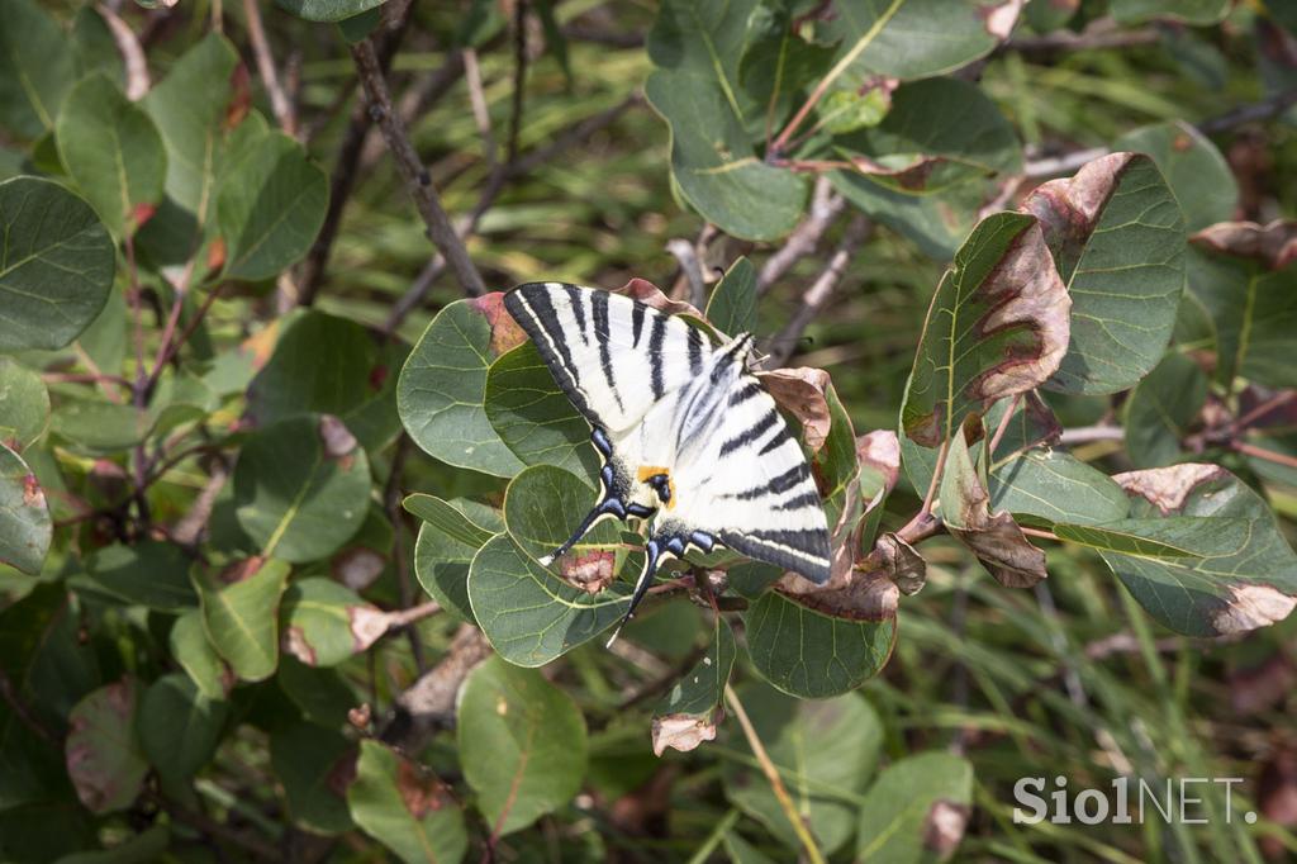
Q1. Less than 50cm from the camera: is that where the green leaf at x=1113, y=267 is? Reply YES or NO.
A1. YES

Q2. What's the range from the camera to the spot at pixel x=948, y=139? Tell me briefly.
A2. 26.4cm.

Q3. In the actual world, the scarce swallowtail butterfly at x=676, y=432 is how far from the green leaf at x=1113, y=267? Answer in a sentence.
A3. My estimate is 6.0cm.

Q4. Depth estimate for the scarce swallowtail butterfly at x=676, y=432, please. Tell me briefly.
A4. Depth: 24.2cm.

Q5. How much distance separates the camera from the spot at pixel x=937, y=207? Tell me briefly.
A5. Approximately 26.5cm.

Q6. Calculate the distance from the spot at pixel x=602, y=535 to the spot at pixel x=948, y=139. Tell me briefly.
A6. Around 8.9cm, point to point.

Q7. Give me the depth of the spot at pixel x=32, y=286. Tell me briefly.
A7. About 22.9cm.

